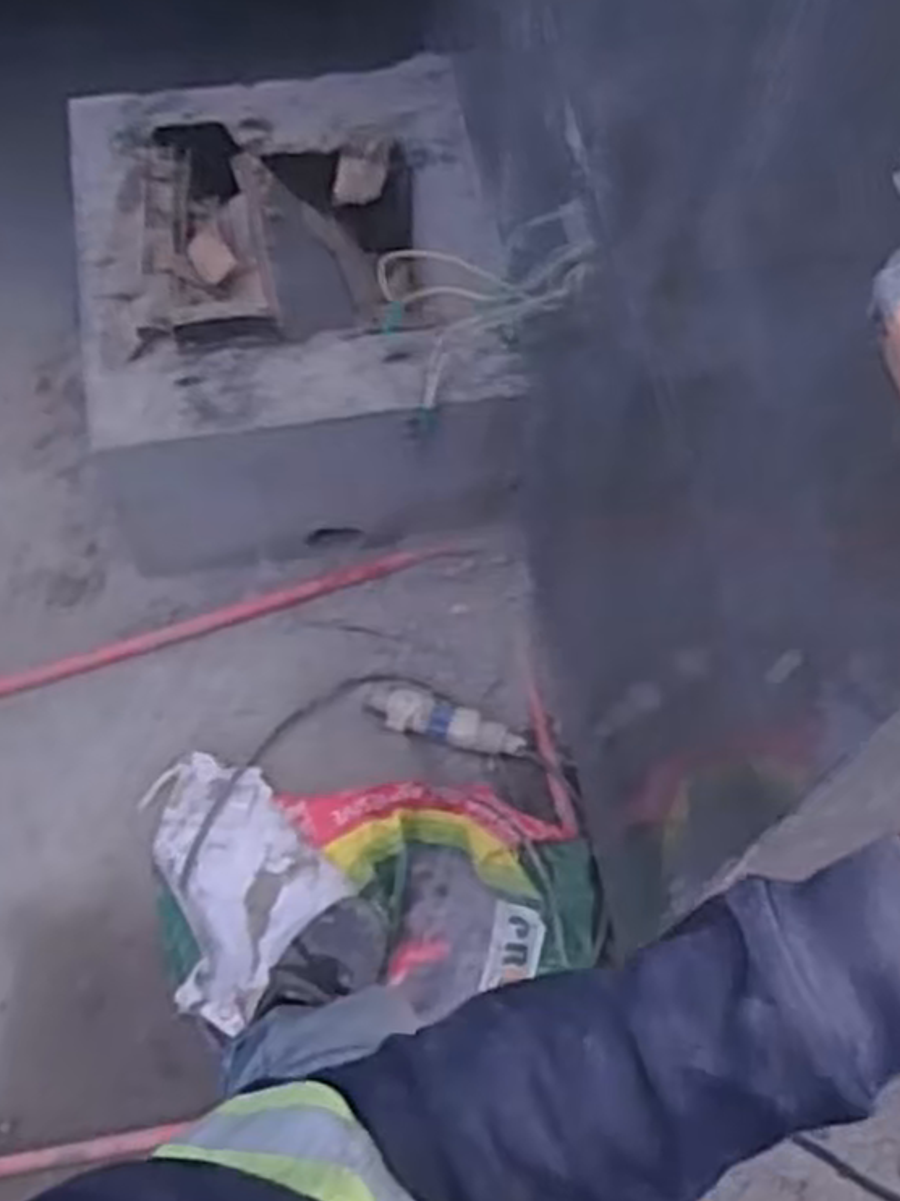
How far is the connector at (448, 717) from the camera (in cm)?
154.6
